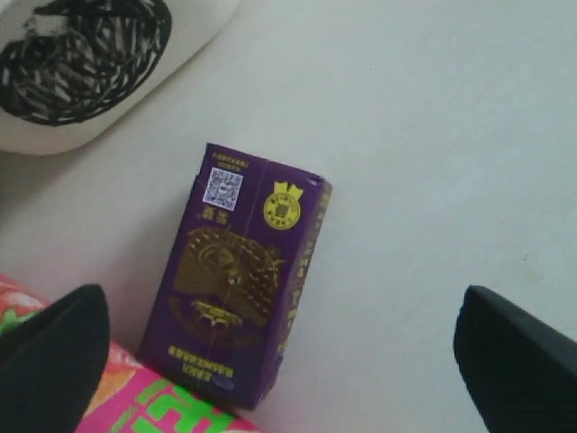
L/R offset to the dark purple carton at (238, 274) from the tips?
Answer:
Left 0.016 meters.
How far must the end effector move forward until its tips are level with the dark purple carton at (238, 274)?
Answer:
Around 0.038 meters.
